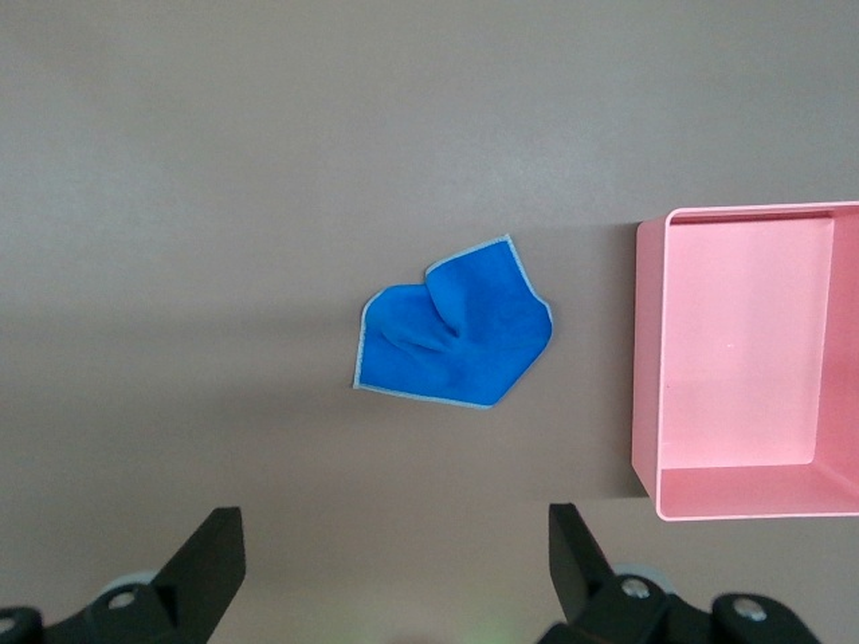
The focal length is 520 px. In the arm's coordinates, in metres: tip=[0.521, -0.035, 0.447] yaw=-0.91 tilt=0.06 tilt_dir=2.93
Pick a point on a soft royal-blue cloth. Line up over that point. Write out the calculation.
Soft royal-blue cloth: pixel (451, 338)
Spot straight below the gripper: (438, 316)
Gap right in the picture ≈ 0.016 m
Gap up in the picture ≈ -0.022 m
Picture right, in the arm's axes = (cos(yaw), sin(yaw)) = (cos(-0.91), sin(-0.91)) = (0.614, -0.790)
Picture up, in the arm's axes = (-sin(yaw), cos(yaw)) = (0.790, 0.614)
Move = gap right × picture right + gap up × picture up = 0.016 × (0.614, -0.790) + (-0.022) × (0.790, 0.614) = (-0.008, -0.026) m
New position = tip + move = (0.521, -0.035) + (-0.008, -0.026) = (0.513, -0.061) m
Length of the move = √((-0.008)² + (-0.026)²) = 0.027 m
Lined up already (within 0.02 m)? 0.027 ≥ 0.02, so no
